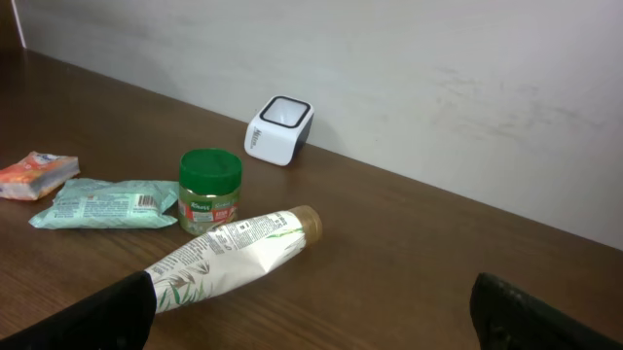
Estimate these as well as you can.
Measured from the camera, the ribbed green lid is 333 mm away.
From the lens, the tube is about 303 mm away.
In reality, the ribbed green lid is 62 mm wide.
